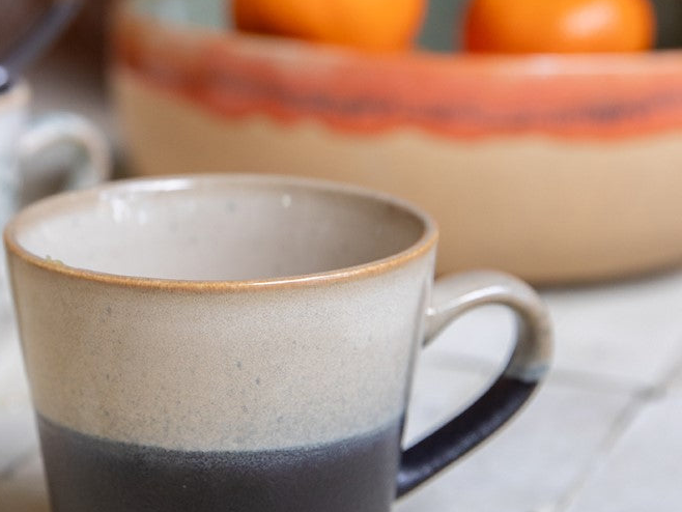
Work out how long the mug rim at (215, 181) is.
9.4 cm
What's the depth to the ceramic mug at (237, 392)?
54.0 cm
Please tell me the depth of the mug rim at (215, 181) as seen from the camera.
60.9 cm
